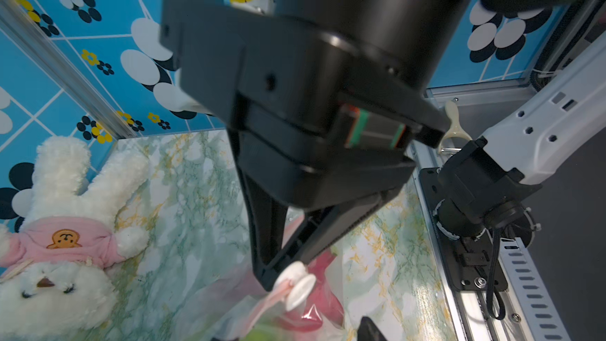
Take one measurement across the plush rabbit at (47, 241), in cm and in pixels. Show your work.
Real span: about 29.5 cm
Endpoints: (47, 139), (48, 334)
Span in the image = sqrt((48 - 47)^2 + (334 - 139)^2) = 195 px
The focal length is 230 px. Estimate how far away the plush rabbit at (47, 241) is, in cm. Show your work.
Depth = focal length * real span / span in the image = 230 * 29.5 / 195 = 34.8 cm
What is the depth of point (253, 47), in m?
0.045
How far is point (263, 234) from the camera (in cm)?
11.3
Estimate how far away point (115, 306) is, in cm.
38.5
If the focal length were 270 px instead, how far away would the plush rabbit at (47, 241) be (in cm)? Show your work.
Depth = focal length * real span / span in the image = 270 * 29.5 / 195 = 40.8 cm
